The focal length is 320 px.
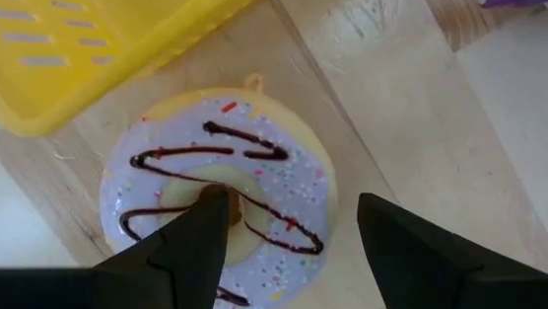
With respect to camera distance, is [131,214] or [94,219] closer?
[131,214]

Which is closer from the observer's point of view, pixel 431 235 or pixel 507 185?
pixel 431 235

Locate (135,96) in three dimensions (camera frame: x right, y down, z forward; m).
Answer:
(-0.055, -0.023, 0.124)

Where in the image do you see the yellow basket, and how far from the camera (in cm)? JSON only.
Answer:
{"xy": [97, 31], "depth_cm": 11.5}

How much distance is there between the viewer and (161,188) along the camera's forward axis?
0.10 meters

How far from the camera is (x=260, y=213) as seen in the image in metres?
0.10

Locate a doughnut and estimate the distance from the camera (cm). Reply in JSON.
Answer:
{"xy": [243, 168], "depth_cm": 9.8}

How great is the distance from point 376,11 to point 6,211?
174 millimetres

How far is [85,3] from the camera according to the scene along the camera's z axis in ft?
0.38

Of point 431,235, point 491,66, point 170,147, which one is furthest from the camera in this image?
point 491,66

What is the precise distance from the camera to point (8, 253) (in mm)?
140

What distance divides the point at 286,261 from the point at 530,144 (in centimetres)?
10.2

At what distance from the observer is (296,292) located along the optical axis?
10.7cm

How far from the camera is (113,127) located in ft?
0.42

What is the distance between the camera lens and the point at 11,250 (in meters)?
0.14

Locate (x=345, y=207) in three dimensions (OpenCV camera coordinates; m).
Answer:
(0.029, 0.021, 0.130)

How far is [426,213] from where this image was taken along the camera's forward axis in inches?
5.08

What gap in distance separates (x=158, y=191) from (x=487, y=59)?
0.406 feet

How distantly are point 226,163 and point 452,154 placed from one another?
3.43 inches
